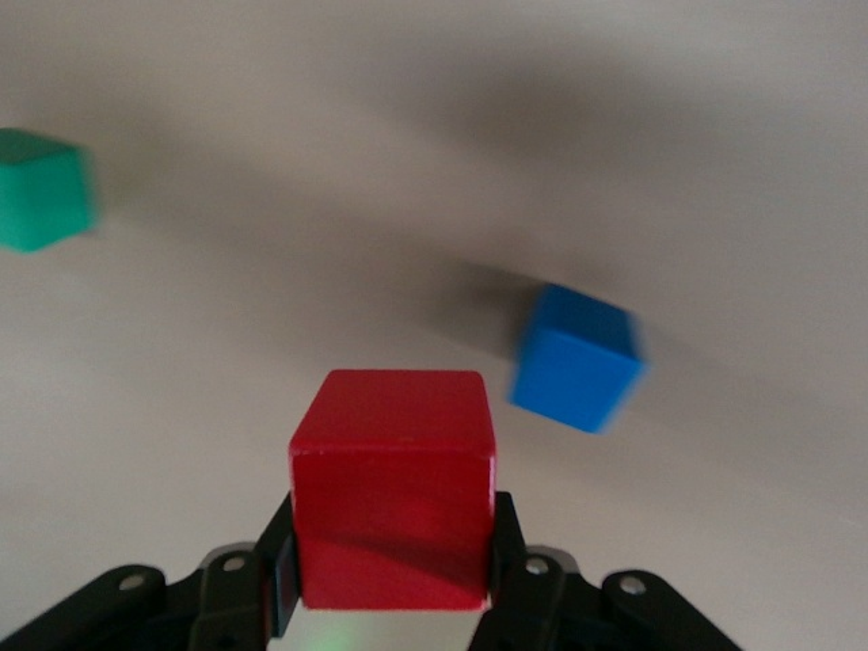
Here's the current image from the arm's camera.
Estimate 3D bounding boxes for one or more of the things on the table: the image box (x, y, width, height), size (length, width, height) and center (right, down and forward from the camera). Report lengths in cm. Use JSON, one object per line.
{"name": "blue cube", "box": [511, 285, 135, 148], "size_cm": [5.4, 5.0, 4.8], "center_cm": [6.9, 1.3, 26.8]}

